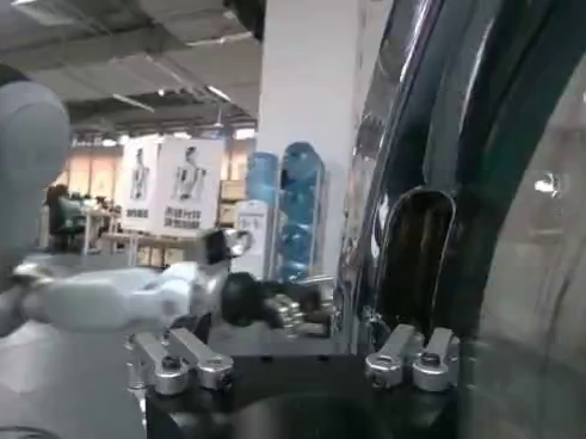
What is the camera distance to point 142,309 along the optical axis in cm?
57.5

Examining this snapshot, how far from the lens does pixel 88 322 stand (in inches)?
23.02

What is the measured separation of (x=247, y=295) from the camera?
0.558 m

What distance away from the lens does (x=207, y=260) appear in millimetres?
567

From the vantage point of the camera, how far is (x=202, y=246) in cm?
56.5

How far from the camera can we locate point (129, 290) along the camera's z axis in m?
0.586

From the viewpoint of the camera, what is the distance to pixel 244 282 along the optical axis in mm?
567
